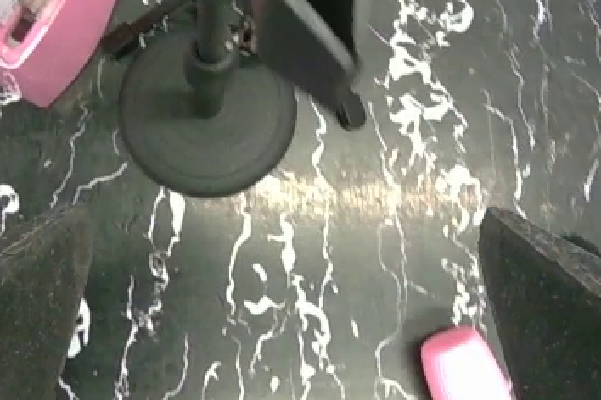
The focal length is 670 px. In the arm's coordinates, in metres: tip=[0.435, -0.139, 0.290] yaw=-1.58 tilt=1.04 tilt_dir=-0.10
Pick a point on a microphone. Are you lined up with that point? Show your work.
Microphone: pixel (469, 387)
Where the gripper would land if lowered vertically: (221, 241)
Gap right in the picture ≈ 0.142 m
Gap up in the picture ≈ -0.083 m
Picture right, in the arm's axes = (cos(yaw), sin(yaw)) = (cos(-1.58), sin(-1.58)) = (-0.009, -1.000)
Picture up, in the arm's axes = (-sin(yaw), cos(yaw)) = (1.000, -0.009)
Move = gap right × picture right + gap up × picture up = 0.142 × (-0.009, -1.000) + (-0.083) × (1.000, -0.009) = (-0.084, -0.141) m
New position = tip + move = (0.435, -0.139) + (-0.084, -0.141) = (0.351, -0.280) m
Distance to move = √((-0.084)² + (-0.141)²) = 0.164 m
Lined up (within 0.02 m)? 0.164 ≥ 0.02, so no
